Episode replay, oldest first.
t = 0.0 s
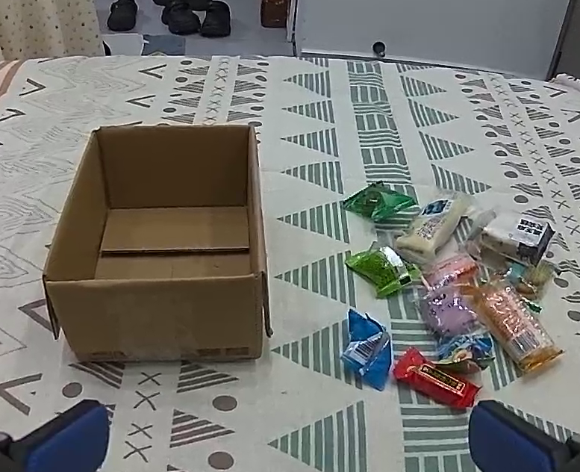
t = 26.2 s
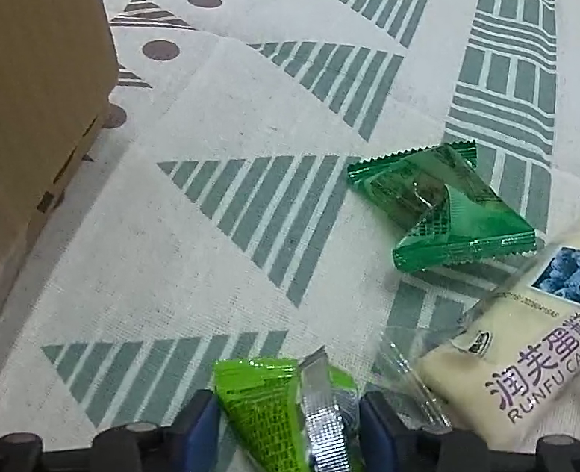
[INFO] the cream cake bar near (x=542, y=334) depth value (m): 0.151
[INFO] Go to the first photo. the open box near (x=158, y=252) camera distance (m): 0.501
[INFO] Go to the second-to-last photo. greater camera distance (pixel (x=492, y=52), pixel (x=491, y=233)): pixel (x=492, y=52)
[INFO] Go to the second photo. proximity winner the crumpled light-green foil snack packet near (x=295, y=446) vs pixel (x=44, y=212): crumpled light-green foil snack packet near (x=295, y=446)
